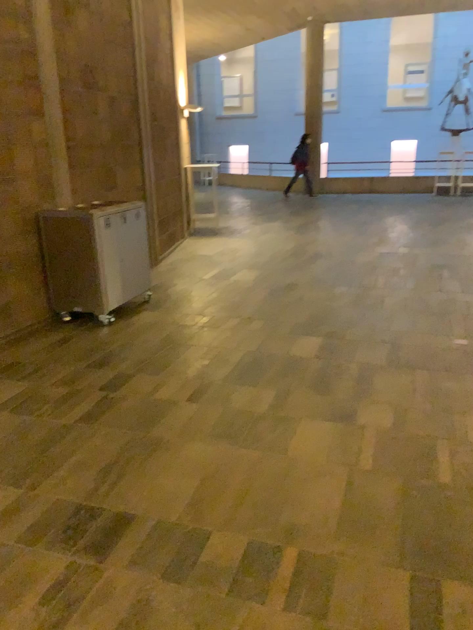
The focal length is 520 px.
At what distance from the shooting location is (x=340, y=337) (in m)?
4.29

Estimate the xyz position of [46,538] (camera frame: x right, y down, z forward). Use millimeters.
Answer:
(-771, 945, 2143)

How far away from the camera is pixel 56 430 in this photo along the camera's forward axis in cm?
298

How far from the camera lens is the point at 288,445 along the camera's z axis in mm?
2779

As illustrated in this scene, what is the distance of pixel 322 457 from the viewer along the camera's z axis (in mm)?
2660

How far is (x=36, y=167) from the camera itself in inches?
184

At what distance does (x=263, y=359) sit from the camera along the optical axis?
3.89 m

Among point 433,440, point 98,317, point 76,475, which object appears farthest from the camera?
point 98,317

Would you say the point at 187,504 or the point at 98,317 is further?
the point at 98,317

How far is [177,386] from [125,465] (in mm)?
905

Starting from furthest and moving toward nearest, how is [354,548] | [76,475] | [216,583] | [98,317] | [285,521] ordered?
1. [98,317]
2. [76,475]
3. [285,521]
4. [354,548]
5. [216,583]

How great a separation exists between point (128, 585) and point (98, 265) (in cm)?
309

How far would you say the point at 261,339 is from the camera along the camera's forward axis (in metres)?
4.28

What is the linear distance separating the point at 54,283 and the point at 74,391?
1533 millimetres

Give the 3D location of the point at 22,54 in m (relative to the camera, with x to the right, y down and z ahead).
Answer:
(-1.77, -2.11, 4.36)

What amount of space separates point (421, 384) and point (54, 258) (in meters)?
3.18

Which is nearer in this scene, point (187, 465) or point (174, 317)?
point (187, 465)

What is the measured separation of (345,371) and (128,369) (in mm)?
1544

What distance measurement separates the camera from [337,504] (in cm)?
231

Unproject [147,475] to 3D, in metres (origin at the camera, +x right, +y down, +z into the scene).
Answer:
(-0.43, 0.81, 2.54)

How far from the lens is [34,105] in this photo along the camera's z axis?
4547 millimetres

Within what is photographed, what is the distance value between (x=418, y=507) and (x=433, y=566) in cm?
34

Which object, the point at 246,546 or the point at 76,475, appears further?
the point at 76,475
